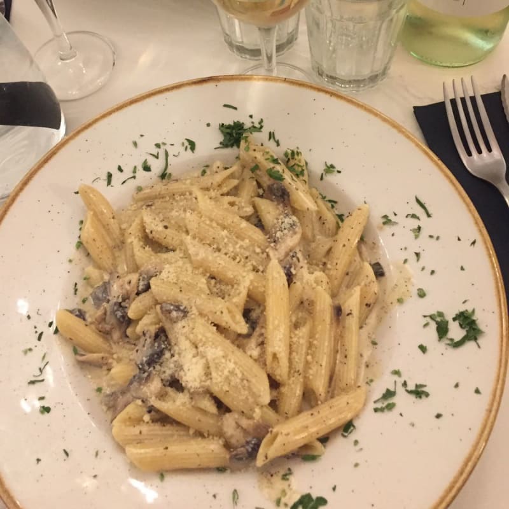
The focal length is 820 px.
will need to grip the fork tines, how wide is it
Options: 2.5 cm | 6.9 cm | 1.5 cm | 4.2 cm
2.5 cm

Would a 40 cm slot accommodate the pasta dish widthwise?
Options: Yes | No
Yes

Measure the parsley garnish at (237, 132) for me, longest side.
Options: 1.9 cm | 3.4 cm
3.4 cm

